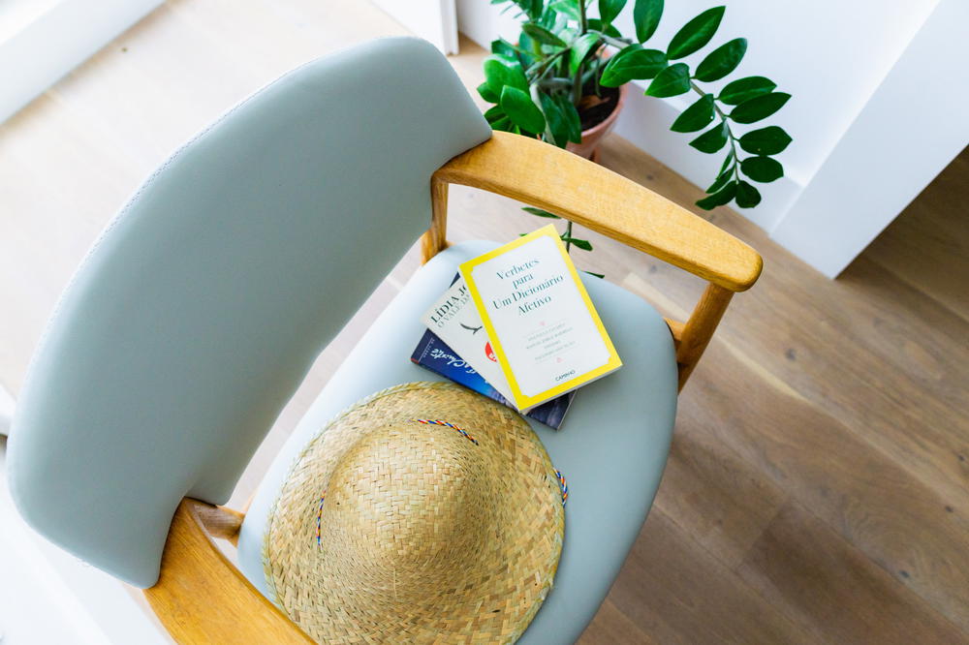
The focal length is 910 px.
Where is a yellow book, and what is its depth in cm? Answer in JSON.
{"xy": [539, 318], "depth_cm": 123.0}
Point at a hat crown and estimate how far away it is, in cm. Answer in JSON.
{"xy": [410, 501], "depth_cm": 99.0}
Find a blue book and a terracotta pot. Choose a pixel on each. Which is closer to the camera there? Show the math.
Blue book: at (477, 383), depth ≈ 121.6 cm
Terracotta pot: at (598, 131), depth ≈ 174.5 cm
Comparison: 121.6 < 174.5
Answer: blue book
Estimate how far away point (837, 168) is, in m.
1.625
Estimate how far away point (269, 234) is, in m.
0.984
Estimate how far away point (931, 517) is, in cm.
168.6
